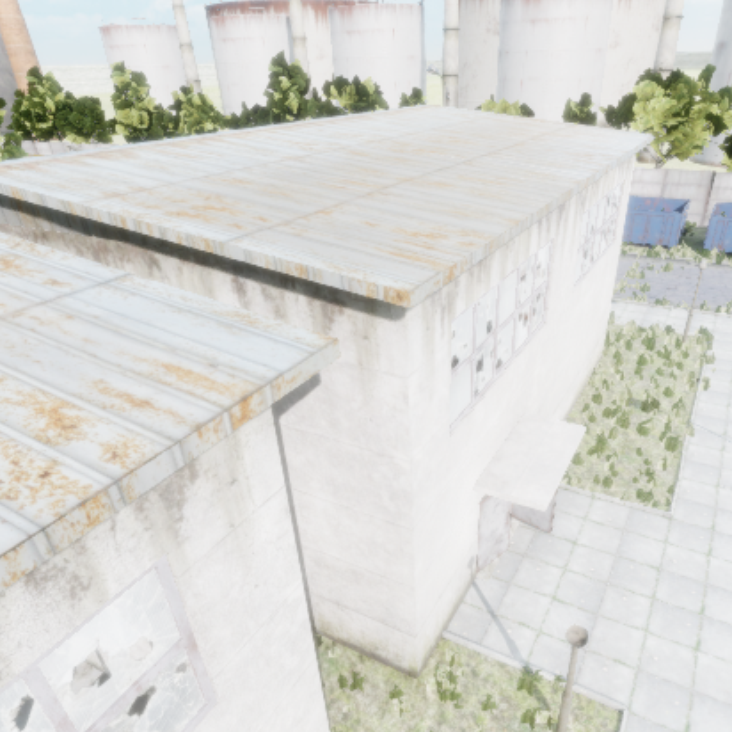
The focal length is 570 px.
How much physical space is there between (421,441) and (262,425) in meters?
3.75

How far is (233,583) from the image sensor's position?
532 cm

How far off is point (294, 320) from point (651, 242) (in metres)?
34.7

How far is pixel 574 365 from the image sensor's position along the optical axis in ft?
59.0

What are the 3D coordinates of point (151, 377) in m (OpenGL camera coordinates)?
(-1.68, -0.12, -4.68)

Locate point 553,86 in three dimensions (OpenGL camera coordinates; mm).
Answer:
(22451, 32667, -69679)

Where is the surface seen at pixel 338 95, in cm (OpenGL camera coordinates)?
(-221, 2422, -5512)

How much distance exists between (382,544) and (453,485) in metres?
1.75

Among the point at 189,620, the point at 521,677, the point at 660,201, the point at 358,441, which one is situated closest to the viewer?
the point at 189,620

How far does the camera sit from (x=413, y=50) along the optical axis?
8186cm

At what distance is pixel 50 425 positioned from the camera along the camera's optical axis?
4.09 m

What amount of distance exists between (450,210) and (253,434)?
5905 mm

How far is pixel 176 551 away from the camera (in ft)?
15.2

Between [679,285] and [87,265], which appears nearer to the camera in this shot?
[87,265]

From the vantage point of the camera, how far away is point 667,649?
34.9 feet

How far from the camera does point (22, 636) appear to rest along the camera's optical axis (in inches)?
143

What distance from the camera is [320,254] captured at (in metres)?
7.40

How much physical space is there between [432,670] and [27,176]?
1138 centimetres

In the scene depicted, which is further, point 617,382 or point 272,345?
point 617,382

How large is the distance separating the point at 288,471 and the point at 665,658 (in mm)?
8425

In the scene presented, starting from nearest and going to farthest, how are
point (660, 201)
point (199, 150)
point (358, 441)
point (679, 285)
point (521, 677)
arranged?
point (358, 441) < point (521, 677) < point (199, 150) < point (679, 285) < point (660, 201)

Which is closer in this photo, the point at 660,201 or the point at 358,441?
the point at 358,441

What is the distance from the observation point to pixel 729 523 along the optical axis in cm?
1372
